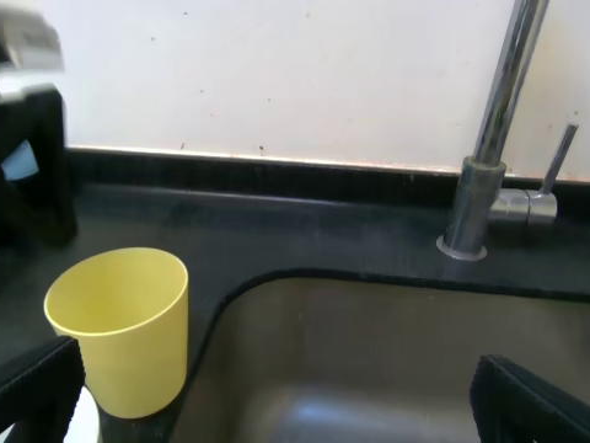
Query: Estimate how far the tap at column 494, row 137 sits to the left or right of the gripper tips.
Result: Right: 185 mm.
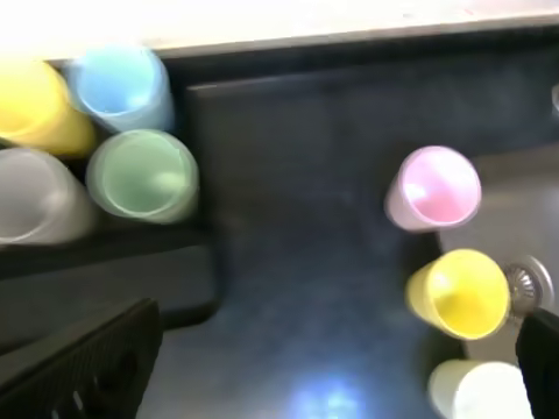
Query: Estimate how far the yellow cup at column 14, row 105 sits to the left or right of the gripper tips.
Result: Left: 278 mm.
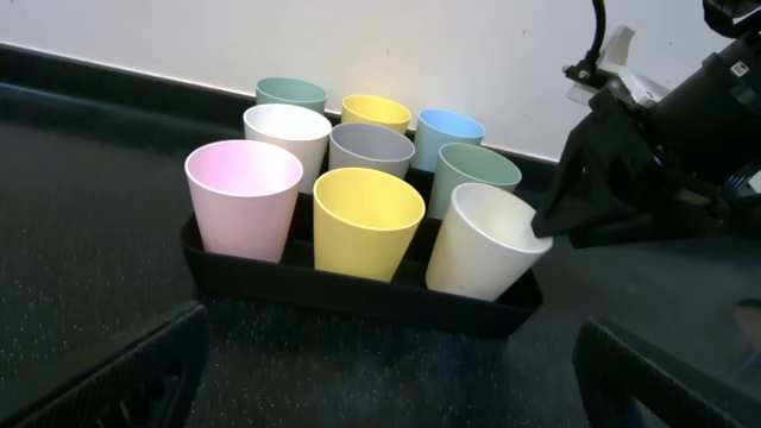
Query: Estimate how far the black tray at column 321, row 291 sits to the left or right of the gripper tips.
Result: Left: 44 mm.
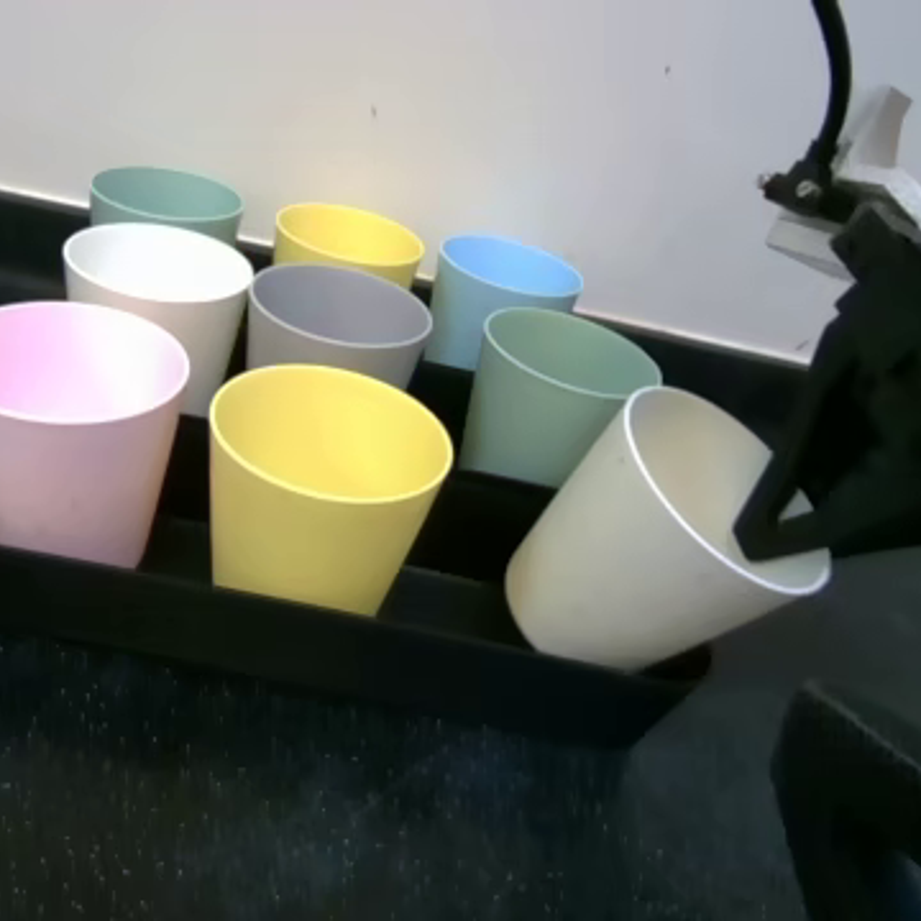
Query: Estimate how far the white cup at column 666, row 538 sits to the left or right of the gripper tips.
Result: Right: 86 mm.
